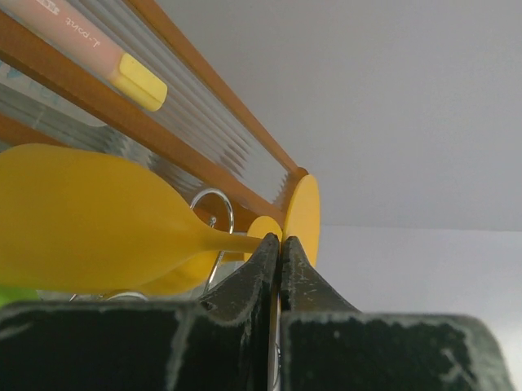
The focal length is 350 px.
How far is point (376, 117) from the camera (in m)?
0.554
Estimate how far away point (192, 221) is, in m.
0.166
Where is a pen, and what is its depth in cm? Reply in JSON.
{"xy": [77, 33], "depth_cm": 19.0}
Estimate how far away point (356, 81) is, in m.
0.492
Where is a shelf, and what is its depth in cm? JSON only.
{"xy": [51, 81], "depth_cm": 18.6}
